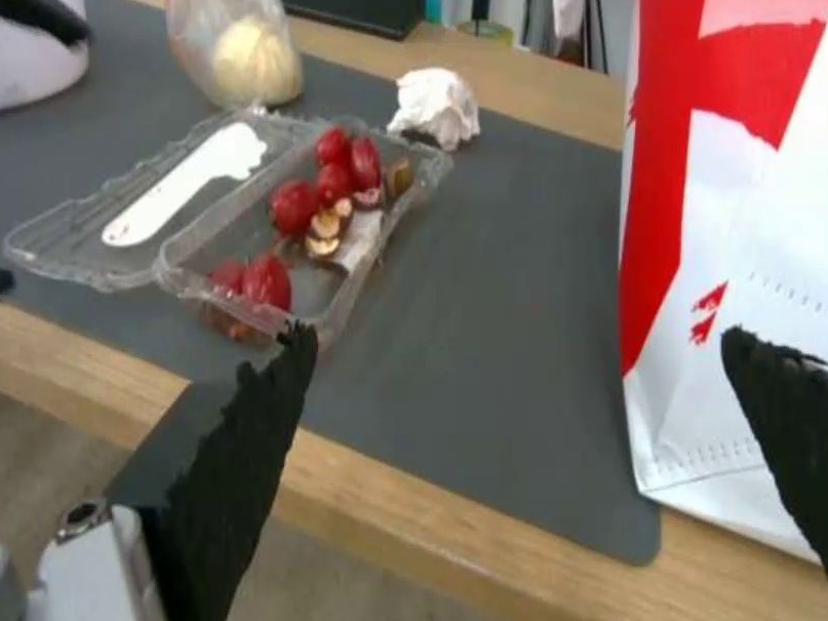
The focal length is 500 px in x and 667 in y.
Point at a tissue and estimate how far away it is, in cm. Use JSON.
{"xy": [438, 106], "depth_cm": 43.8}
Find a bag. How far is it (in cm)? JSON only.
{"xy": [233, 47], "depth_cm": 42.5}
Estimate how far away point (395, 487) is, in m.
0.229
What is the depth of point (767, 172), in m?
0.177
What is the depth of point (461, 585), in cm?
21.6
